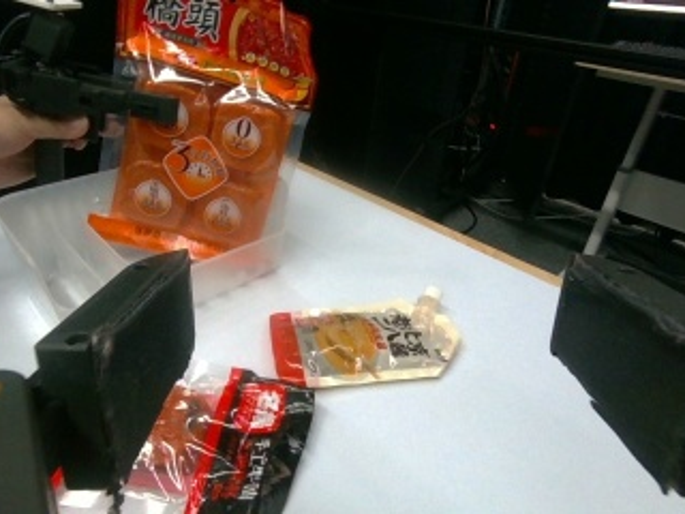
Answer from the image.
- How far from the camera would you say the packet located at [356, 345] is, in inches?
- 14.9 inches
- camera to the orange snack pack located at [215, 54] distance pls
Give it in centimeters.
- 42.1 centimeters
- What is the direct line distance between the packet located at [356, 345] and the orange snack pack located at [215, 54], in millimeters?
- 289 millimeters
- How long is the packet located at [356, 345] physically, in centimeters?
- 16.4 centimeters
